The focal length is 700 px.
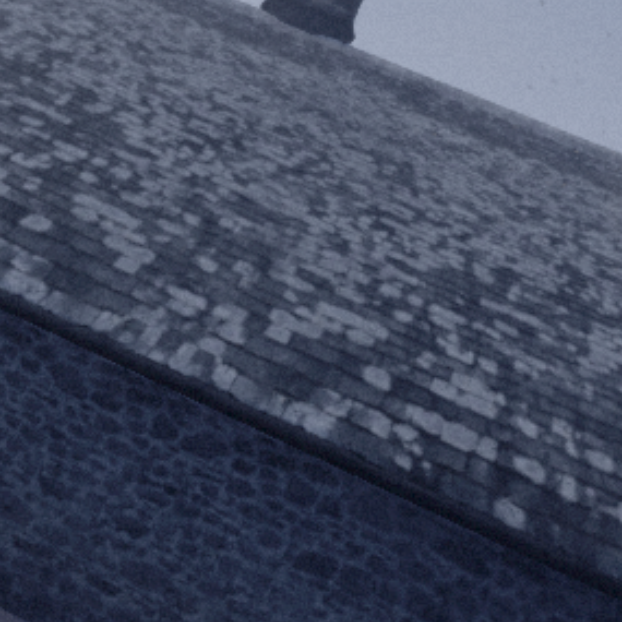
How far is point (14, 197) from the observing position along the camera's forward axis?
8.71m

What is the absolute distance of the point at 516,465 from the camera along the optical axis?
7.90 m

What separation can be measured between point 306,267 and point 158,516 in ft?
11.1

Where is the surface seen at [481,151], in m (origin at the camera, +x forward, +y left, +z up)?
(12.72, -3.21, 3.05)

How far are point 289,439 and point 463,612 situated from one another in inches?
95.8

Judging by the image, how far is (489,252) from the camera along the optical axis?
10485mm

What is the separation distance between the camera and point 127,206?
30.0 ft

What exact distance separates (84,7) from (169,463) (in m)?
9.19

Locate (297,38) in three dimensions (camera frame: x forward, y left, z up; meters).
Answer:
(13.85, 0.28, 5.74)

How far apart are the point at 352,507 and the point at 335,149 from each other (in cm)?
610

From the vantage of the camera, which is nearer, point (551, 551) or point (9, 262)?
point (551, 551)

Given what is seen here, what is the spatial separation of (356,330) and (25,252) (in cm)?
399

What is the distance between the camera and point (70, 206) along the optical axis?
886cm

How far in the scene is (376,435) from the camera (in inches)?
303

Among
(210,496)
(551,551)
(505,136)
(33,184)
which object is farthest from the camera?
(505,136)

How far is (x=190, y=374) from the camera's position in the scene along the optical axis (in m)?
7.63

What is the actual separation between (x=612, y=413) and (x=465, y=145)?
598cm

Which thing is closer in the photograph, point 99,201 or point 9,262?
point 9,262

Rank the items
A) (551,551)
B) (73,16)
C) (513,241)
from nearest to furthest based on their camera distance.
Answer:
(551,551)
(513,241)
(73,16)

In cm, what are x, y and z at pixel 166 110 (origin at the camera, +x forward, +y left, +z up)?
(1096, 232, 328)

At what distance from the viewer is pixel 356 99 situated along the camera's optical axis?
13.0 metres

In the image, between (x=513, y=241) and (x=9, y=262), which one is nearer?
(x=9, y=262)

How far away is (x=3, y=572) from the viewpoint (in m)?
7.98
